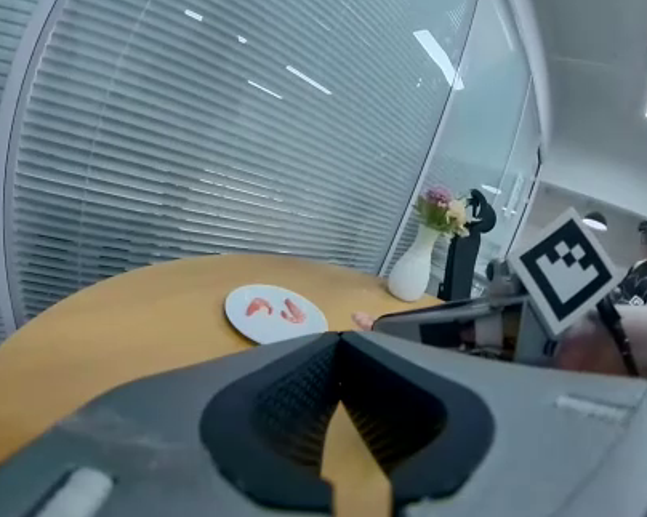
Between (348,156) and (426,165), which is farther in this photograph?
(426,165)

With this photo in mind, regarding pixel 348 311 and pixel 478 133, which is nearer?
pixel 348 311

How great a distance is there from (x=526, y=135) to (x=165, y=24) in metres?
2.46

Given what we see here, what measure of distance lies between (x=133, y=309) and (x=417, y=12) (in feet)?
3.26

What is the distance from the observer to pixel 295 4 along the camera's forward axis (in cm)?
33.3

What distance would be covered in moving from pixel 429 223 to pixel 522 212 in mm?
3299

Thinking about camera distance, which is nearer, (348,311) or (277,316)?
(277,316)

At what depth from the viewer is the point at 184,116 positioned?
36.1 centimetres

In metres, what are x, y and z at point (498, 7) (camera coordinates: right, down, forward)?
(0.933, -1.243, 0.646)

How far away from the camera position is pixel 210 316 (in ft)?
1.02

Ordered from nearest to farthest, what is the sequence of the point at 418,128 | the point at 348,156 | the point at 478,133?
the point at 348,156 → the point at 418,128 → the point at 478,133

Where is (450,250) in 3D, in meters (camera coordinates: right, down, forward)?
(0.472, -0.017, 0.842)

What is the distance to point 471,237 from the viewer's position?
990mm

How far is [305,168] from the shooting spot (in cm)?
55.8

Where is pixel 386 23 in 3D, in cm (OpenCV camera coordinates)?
(17.7, -63.6, 45.4)

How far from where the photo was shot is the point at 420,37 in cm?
52.9

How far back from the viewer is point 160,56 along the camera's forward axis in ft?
0.92

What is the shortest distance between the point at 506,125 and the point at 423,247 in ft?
4.40

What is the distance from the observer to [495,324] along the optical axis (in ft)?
0.52

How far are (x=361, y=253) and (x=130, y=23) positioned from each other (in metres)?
0.85

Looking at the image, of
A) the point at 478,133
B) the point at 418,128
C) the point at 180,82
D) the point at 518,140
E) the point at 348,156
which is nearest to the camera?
the point at 180,82

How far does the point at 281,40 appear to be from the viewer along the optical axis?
368 mm

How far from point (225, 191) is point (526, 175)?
2.81 metres
